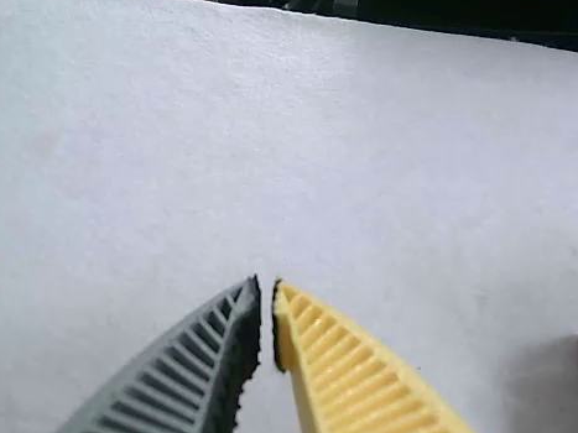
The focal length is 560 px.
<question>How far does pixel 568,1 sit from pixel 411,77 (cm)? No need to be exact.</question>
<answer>25</answer>
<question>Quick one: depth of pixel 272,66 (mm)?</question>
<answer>380</answer>
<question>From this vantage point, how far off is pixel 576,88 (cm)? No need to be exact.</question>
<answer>37</answer>
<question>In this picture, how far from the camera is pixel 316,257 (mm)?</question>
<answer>271</answer>
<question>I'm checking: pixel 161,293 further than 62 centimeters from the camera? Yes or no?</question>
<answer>No.</answer>
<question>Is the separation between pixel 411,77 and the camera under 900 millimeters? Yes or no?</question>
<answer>Yes.</answer>
